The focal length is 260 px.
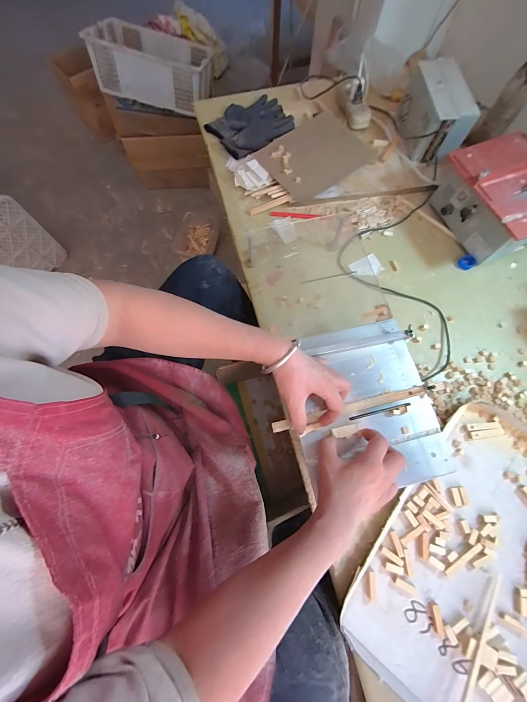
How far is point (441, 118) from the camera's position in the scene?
602 mm

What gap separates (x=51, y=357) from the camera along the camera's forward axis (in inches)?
9.95

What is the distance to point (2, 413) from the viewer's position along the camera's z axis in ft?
0.58

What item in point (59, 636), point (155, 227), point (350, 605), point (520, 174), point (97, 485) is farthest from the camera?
point (155, 227)

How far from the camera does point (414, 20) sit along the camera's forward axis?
30.21 inches

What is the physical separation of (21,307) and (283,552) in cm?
36.2

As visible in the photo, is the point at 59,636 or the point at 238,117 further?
the point at 238,117

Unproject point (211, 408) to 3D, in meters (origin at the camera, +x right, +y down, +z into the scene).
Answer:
(-0.104, 0.116, 0.523)

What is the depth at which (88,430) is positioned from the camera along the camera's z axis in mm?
239

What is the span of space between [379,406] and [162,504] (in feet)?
1.20

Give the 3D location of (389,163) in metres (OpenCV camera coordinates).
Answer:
(0.322, -0.478, 0.690)

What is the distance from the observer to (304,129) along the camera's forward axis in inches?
27.51

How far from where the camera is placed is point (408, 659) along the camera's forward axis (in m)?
0.39

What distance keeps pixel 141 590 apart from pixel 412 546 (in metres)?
0.42

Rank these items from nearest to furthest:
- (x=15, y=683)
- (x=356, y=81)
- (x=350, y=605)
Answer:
1. (x=15, y=683)
2. (x=350, y=605)
3. (x=356, y=81)

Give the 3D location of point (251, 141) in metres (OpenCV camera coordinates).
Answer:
(-0.033, -0.546, 0.705)

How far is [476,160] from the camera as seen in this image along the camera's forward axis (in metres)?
0.56

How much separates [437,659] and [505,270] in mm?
756

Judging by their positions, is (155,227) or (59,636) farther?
(155,227)

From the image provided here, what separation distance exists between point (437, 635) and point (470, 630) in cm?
5.0

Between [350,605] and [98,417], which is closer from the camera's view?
[98,417]

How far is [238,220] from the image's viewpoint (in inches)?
25.62

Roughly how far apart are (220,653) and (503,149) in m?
0.94
